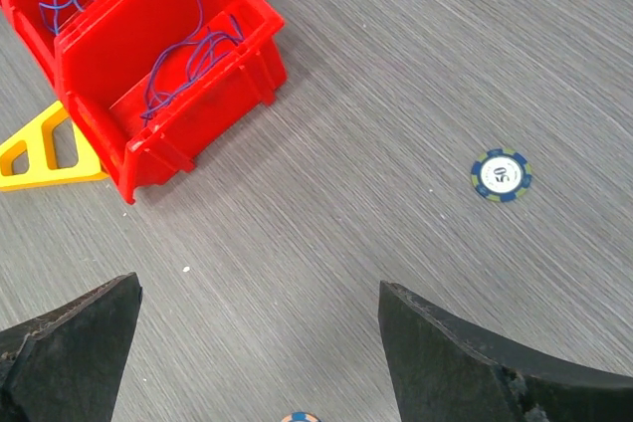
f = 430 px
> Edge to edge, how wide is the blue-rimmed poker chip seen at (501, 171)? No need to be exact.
around 0.04 metres
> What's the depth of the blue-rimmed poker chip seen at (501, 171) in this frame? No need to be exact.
around 0.31 metres
